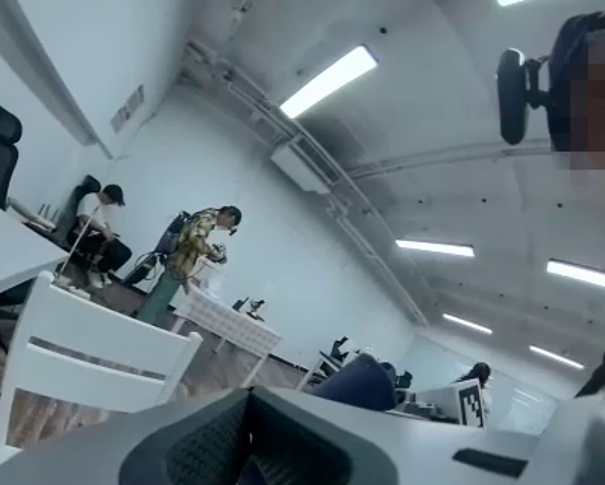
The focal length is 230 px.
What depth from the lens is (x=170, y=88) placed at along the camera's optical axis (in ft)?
8.441

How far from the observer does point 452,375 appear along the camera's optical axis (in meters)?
4.437

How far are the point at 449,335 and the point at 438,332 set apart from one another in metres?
0.282

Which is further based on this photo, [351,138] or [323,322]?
[323,322]

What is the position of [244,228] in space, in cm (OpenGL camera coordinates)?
(-85.2, 23.1, -337.8)

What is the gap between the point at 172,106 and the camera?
2.697m

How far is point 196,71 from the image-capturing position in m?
2.523

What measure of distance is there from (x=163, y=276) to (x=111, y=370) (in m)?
1.657

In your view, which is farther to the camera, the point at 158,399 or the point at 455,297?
the point at 455,297

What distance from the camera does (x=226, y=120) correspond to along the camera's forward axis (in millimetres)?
3137

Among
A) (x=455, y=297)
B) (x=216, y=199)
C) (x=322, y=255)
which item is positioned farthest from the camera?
(x=455, y=297)

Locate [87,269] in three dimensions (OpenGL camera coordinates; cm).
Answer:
(-232.2, -20.6, -180.4)

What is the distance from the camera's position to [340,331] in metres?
4.608

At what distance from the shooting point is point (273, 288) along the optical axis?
12.086ft

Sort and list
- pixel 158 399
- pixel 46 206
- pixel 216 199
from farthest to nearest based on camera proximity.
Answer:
pixel 216 199
pixel 46 206
pixel 158 399

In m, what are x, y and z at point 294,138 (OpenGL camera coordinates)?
(-0.063, 1.350, -2.944)

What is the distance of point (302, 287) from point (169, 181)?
2.733 meters

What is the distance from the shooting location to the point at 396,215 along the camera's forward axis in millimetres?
4138

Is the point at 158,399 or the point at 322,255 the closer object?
the point at 158,399

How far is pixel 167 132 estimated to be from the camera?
2694 millimetres

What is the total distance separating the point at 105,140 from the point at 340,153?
3.010 m

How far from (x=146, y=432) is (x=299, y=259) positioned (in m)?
3.895

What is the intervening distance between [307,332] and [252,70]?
415.3cm
